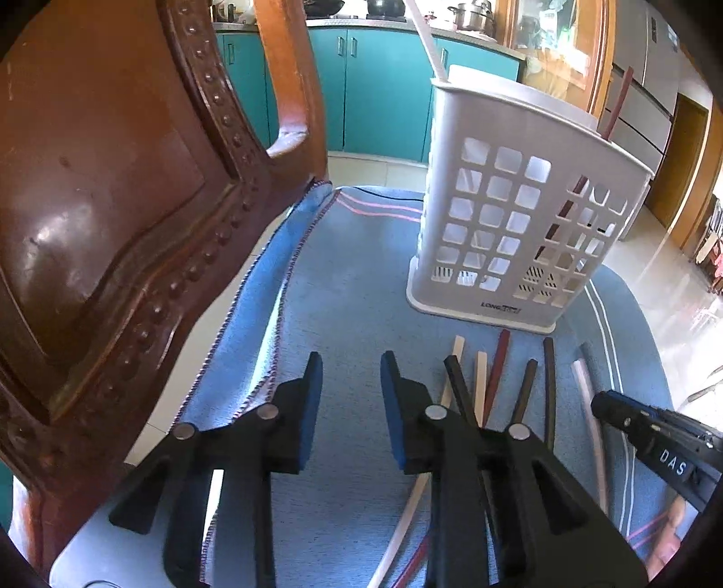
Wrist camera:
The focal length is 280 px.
I want the one farther from the camera, the point at [459, 169] or the blue cloth at [353, 289].
(A) the blue cloth at [353, 289]
(B) the point at [459, 169]
(A)
I want the one farther from the camera, the point at [350, 73] or the point at [198, 281].
(A) the point at [198, 281]
(B) the point at [350, 73]
(B)
I want the one farther from the camera, the point at [218, 129] or the point at [133, 373].
(A) the point at [218, 129]
(B) the point at [133, 373]
(A)
I want the one farther from the camera, the point at [156, 299] or the point at [340, 483].
(A) the point at [340, 483]
(B) the point at [156, 299]
(A)
